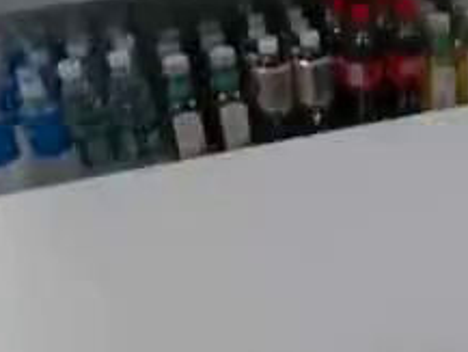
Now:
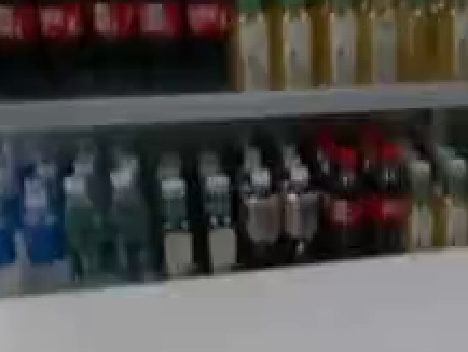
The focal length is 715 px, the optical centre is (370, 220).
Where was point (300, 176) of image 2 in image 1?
[310, 39]
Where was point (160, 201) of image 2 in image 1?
[163, 80]
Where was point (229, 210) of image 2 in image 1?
[237, 83]
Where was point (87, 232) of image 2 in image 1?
[90, 119]
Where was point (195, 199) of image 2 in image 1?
[199, 74]
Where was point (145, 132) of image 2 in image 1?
[138, 4]
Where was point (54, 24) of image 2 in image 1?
out of view
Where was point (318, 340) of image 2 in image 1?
[375, 219]
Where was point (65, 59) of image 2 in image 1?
out of view
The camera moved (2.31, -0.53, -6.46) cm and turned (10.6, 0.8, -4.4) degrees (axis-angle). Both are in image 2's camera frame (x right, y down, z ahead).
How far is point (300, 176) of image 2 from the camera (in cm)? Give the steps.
Same point in image 1: (310, 39)
Lens distortion: small
With the camera's turn undone = (310, 39) rotated by (-10.6, -0.8, 4.4) degrees = (310, 170)
Parallax in x = 310 - 300 = 10 px
Pixels from centre = 310 - 370 = -60 px
Depth = (focal length × move right - pixels from centre × move ahead) / parallax = (715 × 2.31 - (-60) × (-6.46)) / 10 = (1651.65 - 387.6) / 10 = 1264.05 / 10 = 126.4 cm
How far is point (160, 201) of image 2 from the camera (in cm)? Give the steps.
Same point in image 1: (163, 80)
Lens distortion: small
With the camera's turn undone = (163, 80) rotated by (-10.6, -0.8, 4.4) degrees = (163, 198)
Parallax in x = 163 - 160 = 3 px, too small to triangulate
Estimated depth ≈ 119.8 cm
